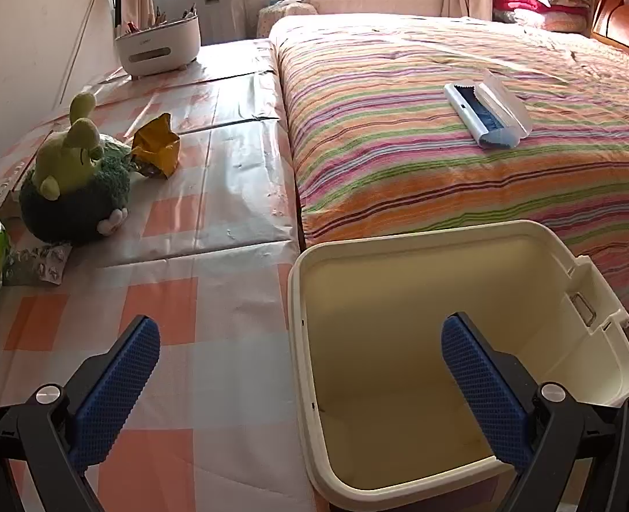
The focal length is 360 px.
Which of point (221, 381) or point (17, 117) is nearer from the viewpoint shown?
point (221, 381)

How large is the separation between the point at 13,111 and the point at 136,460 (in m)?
1.043

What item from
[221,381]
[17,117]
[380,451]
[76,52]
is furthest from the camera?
[76,52]

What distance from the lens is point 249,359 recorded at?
19.7 centimetres

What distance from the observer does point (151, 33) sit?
0.625 m

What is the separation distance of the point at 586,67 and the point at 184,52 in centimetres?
116.2

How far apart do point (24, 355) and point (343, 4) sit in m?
2.798

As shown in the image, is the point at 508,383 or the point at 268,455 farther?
the point at 268,455

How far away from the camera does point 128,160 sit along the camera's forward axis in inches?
13.76

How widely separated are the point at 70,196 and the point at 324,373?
9.96 inches

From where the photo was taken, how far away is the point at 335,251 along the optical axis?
0.802ft

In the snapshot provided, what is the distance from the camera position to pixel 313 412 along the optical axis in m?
0.163

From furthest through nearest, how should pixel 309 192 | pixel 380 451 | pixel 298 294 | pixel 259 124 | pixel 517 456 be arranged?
pixel 259 124, pixel 309 192, pixel 380 451, pixel 298 294, pixel 517 456

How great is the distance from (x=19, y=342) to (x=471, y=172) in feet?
1.405

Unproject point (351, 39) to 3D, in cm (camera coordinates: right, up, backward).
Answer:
(10.2, 55.6, -79.6)

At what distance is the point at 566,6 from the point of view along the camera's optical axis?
4.726 ft

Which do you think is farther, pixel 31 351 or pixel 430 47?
pixel 430 47

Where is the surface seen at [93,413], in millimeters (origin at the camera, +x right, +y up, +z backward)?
(-50, -38, -65)

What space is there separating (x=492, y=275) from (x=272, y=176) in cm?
22.0

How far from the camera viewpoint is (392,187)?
0.316m

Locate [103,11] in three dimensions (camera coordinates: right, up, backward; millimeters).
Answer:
(-946, 1075, -1097)

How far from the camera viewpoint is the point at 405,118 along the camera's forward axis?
407 millimetres

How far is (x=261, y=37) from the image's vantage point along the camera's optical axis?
78.80 inches
